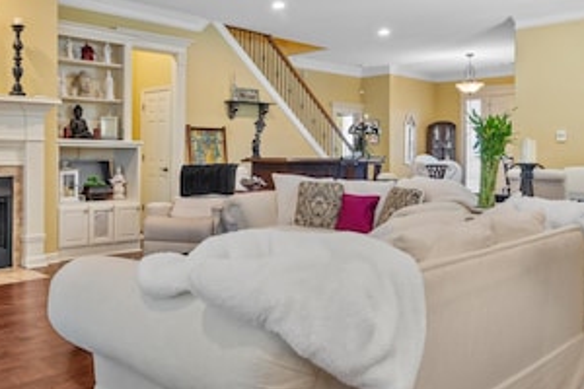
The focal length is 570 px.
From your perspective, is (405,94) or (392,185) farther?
(405,94)

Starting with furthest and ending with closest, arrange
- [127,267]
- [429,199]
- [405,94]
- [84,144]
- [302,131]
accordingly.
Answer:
1. [405,94]
2. [302,131]
3. [84,144]
4. [429,199]
5. [127,267]

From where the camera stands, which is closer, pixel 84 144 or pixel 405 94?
pixel 84 144

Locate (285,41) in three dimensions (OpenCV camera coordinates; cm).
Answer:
(-15, -243, 905)

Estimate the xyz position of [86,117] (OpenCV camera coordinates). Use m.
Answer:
(-2.39, -0.89, 6.32)

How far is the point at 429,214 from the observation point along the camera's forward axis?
7.02 feet

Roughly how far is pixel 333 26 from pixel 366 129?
5.29ft

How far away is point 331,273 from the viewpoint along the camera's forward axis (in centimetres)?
125

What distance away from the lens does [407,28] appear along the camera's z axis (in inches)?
321

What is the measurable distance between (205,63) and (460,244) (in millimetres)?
5994

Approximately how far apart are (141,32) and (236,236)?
5755mm

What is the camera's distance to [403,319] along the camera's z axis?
4.35 ft

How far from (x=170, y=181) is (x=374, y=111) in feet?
18.5

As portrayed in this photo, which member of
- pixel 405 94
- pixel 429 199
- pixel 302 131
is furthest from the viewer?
pixel 405 94

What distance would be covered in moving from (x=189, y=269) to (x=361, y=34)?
7638mm

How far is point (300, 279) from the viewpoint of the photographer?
4.04ft

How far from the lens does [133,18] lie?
256 inches

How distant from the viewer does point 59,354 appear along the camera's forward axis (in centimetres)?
294

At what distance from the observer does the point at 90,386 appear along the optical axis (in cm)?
257

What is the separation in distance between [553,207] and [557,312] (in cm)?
55

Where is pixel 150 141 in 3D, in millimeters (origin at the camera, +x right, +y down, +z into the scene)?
(-1870, -704, 7293)

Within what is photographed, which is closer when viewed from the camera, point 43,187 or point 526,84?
point 43,187

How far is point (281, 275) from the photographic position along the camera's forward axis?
1.24 metres
